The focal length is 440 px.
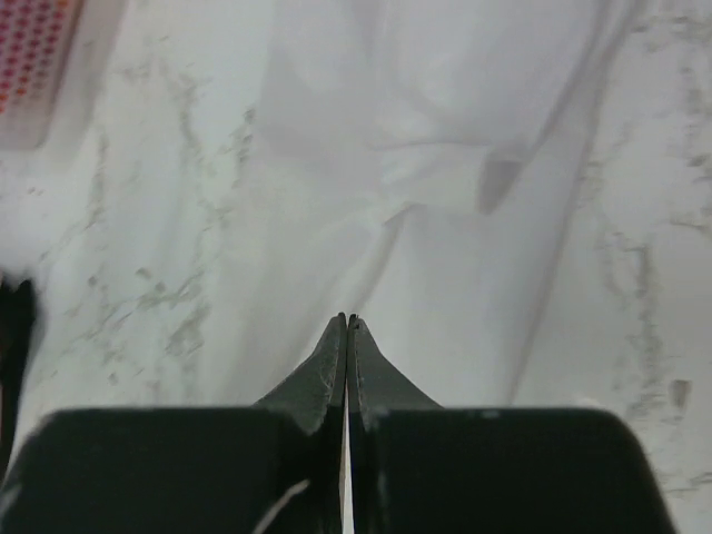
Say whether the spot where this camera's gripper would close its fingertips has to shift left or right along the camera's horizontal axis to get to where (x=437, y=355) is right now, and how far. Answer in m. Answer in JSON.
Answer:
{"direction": "right", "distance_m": 0.051}

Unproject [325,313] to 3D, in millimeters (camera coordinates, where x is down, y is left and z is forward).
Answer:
(29, 18, 282)

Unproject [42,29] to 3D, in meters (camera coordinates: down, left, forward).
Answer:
(-0.203, 0.265, 0.367)

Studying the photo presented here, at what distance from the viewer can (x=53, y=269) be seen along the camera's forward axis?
39.2 cm

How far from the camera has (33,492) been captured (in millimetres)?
30

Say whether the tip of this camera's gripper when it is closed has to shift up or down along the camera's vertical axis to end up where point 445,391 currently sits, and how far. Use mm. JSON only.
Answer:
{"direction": "down", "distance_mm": 50}

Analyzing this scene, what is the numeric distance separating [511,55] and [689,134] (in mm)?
99

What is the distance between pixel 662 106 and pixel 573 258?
0.284ft

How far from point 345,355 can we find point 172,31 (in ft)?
1.159

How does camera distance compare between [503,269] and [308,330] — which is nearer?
[503,269]

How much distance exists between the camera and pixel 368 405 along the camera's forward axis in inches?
3.03

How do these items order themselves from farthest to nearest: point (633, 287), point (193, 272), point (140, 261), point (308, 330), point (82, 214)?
point (82, 214), point (140, 261), point (193, 272), point (308, 330), point (633, 287)

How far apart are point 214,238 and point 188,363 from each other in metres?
0.096

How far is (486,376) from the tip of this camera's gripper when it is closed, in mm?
126

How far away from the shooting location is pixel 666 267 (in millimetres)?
211

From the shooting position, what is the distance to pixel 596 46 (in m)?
0.229

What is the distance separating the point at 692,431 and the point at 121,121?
17.42 inches

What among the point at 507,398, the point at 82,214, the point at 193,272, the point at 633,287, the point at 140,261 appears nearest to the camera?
the point at 633,287

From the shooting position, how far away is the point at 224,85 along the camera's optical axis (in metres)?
0.326

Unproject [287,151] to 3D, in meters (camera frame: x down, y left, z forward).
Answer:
(-0.080, 0.046, 0.301)

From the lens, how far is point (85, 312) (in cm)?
37.3

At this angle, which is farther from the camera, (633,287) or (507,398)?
(507,398)

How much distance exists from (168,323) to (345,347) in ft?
0.865

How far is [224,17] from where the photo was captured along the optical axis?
32.9cm

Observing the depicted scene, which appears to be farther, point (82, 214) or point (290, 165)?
point (82, 214)

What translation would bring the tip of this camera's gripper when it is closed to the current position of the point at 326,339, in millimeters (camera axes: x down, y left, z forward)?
(-1, 6, -28)

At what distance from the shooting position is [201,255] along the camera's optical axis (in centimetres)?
32.5
